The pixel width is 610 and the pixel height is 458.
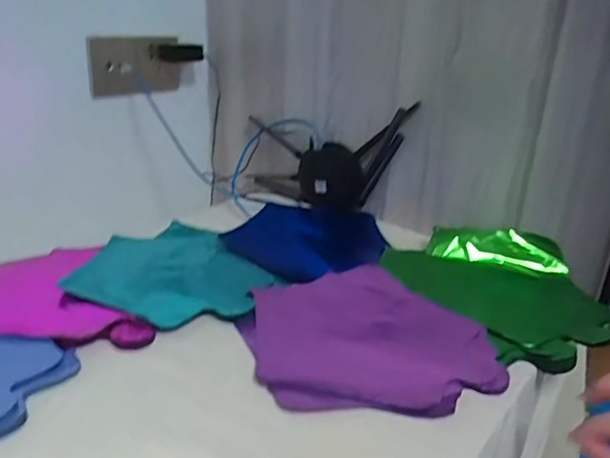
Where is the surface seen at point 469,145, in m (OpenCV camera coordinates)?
(0.295, -0.150, 0.949)

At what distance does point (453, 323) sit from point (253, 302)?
222mm

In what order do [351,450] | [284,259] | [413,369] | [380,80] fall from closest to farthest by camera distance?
[351,450]
[413,369]
[284,259]
[380,80]

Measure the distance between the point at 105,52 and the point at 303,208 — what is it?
403 millimetres

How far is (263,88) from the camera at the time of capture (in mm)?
939

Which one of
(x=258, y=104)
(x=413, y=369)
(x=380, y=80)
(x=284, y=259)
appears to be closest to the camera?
(x=413, y=369)

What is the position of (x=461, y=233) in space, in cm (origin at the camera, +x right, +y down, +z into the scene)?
(21.8, 0.6, 73.6)

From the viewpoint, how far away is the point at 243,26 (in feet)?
2.983

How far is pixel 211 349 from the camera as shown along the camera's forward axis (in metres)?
0.535

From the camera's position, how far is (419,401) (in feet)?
1.550

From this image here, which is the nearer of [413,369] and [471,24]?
[413,369]

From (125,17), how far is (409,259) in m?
0.697

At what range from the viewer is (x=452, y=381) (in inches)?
19.52

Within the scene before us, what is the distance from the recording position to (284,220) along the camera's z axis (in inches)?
32.90

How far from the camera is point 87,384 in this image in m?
0.478

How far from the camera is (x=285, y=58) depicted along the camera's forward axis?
2.909ft

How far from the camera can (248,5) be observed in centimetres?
88.5

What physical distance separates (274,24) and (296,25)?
0.048m

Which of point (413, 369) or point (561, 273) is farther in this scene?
point (561, 273)

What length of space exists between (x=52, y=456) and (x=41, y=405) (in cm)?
5.7

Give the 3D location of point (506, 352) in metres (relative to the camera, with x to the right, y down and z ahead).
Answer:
(0.207, 0.127, 0.543)

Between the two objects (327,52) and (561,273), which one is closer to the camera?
(561,273)

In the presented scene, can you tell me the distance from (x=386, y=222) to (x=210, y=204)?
0.297 metres
